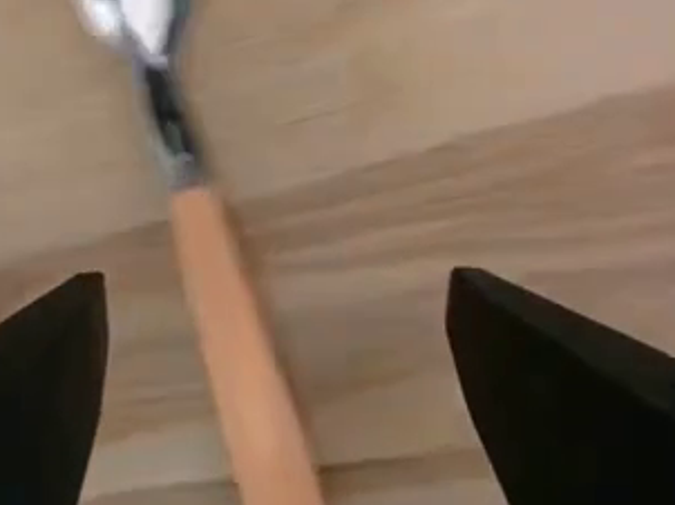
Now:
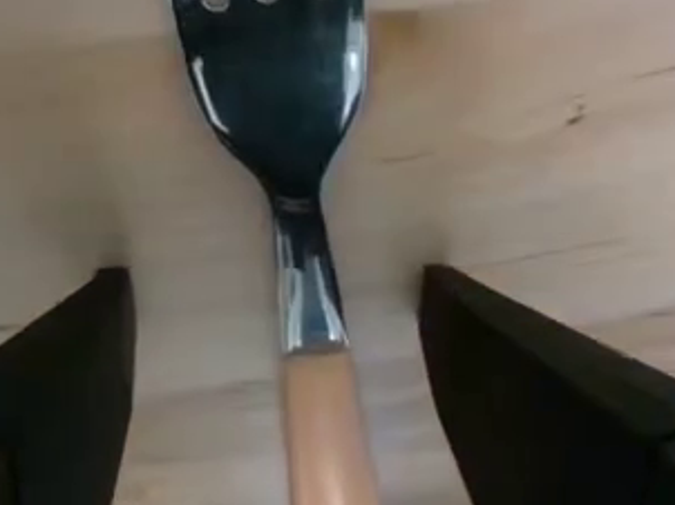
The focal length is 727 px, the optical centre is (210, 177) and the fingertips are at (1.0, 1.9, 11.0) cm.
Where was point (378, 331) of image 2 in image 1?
[242, 176]
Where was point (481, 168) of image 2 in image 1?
[294, 44]
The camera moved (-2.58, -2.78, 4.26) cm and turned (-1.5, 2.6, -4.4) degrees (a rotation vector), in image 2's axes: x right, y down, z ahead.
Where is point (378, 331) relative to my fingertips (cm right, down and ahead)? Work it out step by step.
In image 1: (242, 176)
Lens distortion: small
With the camera's turn undone = (242, 176) rotated by (1.5, -2.6, 4.4) degrees = (210, 158)
Parallax in y = 158 − 331 = -173 px
Pixels from centre = 158 − 177 = -19 px
Depth = (focal length × move down − pixels from centre × move ahead) / parallax = (727 × (-2.78) − (-19) × 4.26) / (-173) = (-2021.06 − (-80.94)) / (-173) = -1940.12 / (-173) = 11.2 cm
Right of the camera = (x − centre x) × depth / focal length = (378 − 210) × 11.2 / 727 = 2.6 cm
Down from the camera = (y − centre y) × depth / focal length = (331 − 177) × 11.2 / 727 = 2.4 cm
From the fingertips = (right, down, depth) − fingertips = (2.6, 2.4, 11.2) − (1.0, 1.9, 11.0) = (1.6, 0.5, 0.2) cm
Would the fingertips close on that exact spot? yes
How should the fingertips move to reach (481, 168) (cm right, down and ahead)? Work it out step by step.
In image 1: (294, 44)
Lens distortion: small
With the camera's turn undone = (294, 44) rotated by (1.5, -2.6, 4.4) degrees = (272, 30)
Parallax in x = 272 − 481 = -209 px
Pixels from centre = 272 − 210 = 62 px
Depth = (focal length × move right − pixels from centre × move ahead) / parallax = (727 × (-2.58) − 62 × 4.26) / (-209) = (-1875.66 − 264.12) / (-209) = -2139.78 / (-209) = 10.2 cm
Right of the camera = (x − centre x) × depth / focal length = (481 − 210) × 10.2 / 727 = 3.8 cm
Down from the camera = (y − centre y) × depth / focal length = (168 − 177) × 10.2 / 727 = -0.1 cm
From the fingertips = (right, down, depth) − fingertips = (3.8, -0.1, 10.2) − (1.0, 1.9, 11.0) = (2.8, -2.0, -0.8) cm
Would the fingertips close on that exact spot? no
